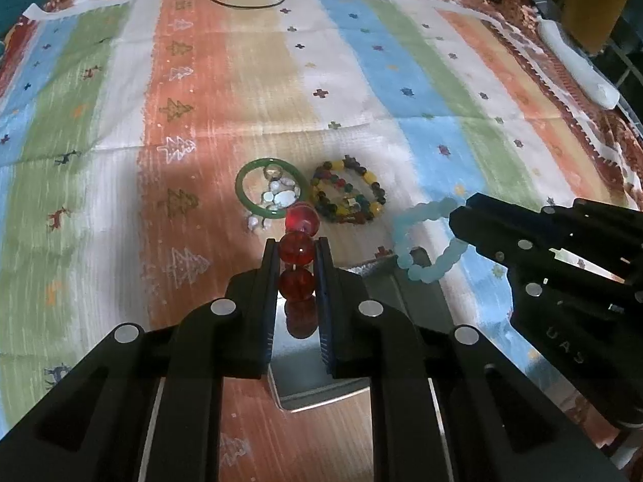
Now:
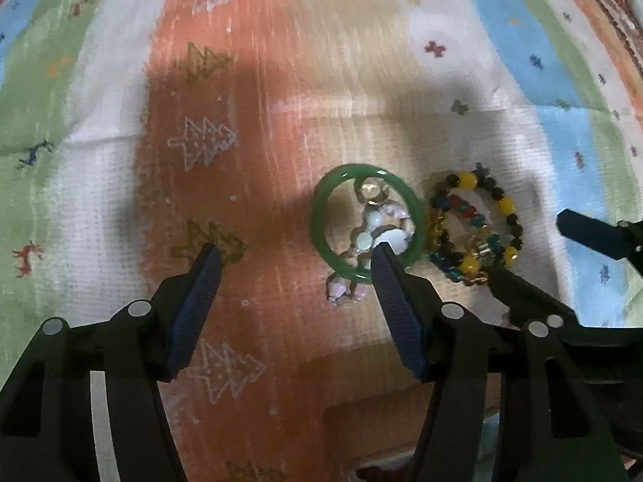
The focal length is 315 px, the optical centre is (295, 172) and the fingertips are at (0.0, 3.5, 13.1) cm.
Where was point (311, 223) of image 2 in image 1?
[237, 188]
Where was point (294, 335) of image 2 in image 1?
[227, 245]
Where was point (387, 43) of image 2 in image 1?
[288, 93]
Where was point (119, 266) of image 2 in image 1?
[124, 217]
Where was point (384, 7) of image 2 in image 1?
[288, 71]
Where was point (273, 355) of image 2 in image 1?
[214, 256]
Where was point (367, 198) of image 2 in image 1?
[271, 176]
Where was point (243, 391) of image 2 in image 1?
[196, 279]
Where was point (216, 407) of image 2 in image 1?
[178, 291]
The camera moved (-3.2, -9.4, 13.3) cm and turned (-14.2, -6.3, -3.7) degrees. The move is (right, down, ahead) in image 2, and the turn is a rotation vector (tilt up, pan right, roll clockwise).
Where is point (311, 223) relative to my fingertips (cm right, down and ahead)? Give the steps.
Same point in image 1: (237, 188)
Lens distortion: small
Corrected for the turn = (237, 188) rotated by (14.2, 6.3, 3.7) degrees = (273, 107)
Disparity in y = 107 − 223 = -116 px
Pixels from centre = 107 − 172 = -65 px
Depth = (focal length × move down − pixels from centre × move ahead) ÷ disparity = (315 × (-9.4) − (-65) × 13.3) ÷ (-116) = (-2961 − (-864.5)) ÷ (-116) = -2096.5 ÷ (-116) = 18.1 cm
Right of the camera = (x − centre x) × depth ÷ focal length = (311 − 295) × 18.1 ÷ 315 = 0.9 cm
Down from the camera = (y − centre y) × depth ÷ focal length = (223 − 172) × 18.1 ÷ 315 = 2.9 cm
From the fingertips = (right, down, depth) − fingertips = (0.9, 2.9, 18.1) − (0.0, 3.5, 13.1) = (0.9, -0.6, 5.0) cm
Would closing now pinch that exact spot? no
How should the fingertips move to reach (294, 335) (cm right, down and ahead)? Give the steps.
Same point in image 1: (227, 245)
Lens distortion: noticeable, but triangulation still works here
Corrected for the turn = (227, 245) rotated by (14.2, 6.3, 3.7) degrees = (262, 162)
Disparity in y = 162 − 335 = -173 px
Pixels from centre = 162 − 172 = -10 px
Depth = (focal length × move down − pixels from centre × move ahead) ÷ disparity = (315 × (-9.4) − (-10) × 13.3) ÷ (-173) = (-2961 − (-133)) ÷ (-173) = -2828 ÷ (-173) = 16.3 cm
Right of the camera ≈ -0.1 cm
Down from the camera ≈ 9.3 cm
From the fingertips = (right, down, depth) − fingertips = (-0.1, 9.3, 16.3) − (0.0, 3.5, 13.1) = (-0.1, 5.8, 3.2) cm
Would closing now pinch that exact spot? no
